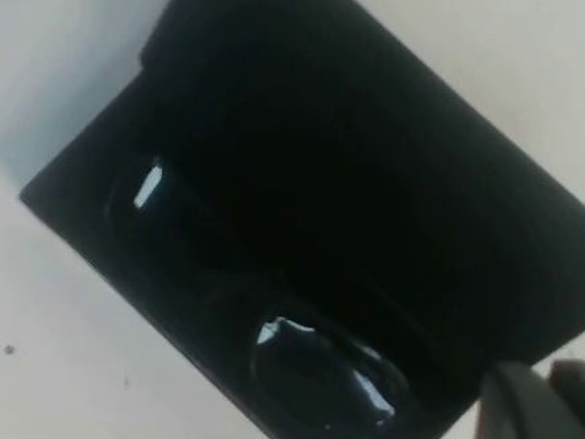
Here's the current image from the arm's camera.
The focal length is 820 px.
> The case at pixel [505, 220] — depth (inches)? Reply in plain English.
The camera sees the case at pixel [505, 220] at a depth of 10.9 in.
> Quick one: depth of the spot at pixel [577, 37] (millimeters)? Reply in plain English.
From the lens, the spot at pixel [577, 37] is about 337 mm away.
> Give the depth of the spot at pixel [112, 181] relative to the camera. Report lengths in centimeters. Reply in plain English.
The spot at pixel [112, 181] is at a depth of 29.0 cm.
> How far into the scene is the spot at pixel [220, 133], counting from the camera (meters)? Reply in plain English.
Relative to the camera, the spot at pixel [220, 133] sits at a depth of 0.290 m.
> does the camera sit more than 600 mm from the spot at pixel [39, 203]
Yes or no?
No.
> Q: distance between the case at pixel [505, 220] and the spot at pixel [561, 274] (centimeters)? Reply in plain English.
The Euclidean distance from the case at pixel [505, 220] to the spot at pixel [561, 274] measures 2.6 cm.
